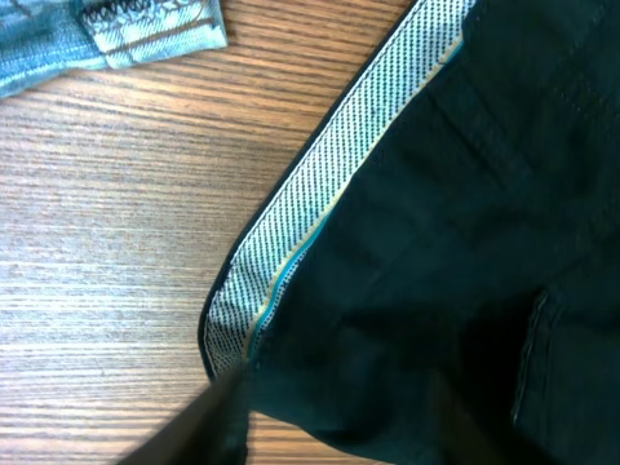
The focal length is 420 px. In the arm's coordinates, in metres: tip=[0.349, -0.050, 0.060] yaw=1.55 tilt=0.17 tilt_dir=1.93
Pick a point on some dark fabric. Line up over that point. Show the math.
Dark fabric: at (530, 264)
Going straight down, the gripper lands at: (315, 260)
Gap right in the picture: about 0.086 m
Gap up in the picture: about -0.007 m
Picture right, in the arm's axes = (cos(yaw), sin(yaw)) = (cos(1.55), sin(1.55)) = (0.021, 1.000)
Picture up, in the arm's axes = (-sin(yaw), cos(yaw)) = (-1.000, 0.021)
Move = gap right * picture right + gap up * picture up = 0.086 * (0.021, 1.000) + (-0.007) * (-1.000, 0.021) = (0.009, 0.086) m
Target = tip + move = (0.349, -0.050) + (0.009, 0.086) = (0.358, 0.036) m
Distance to move = sqrt(0.009^2 + 0.086^2) = 0.086 m
Lined up before the move (within 0.02 m)? 0.086 >= 0.02, so no
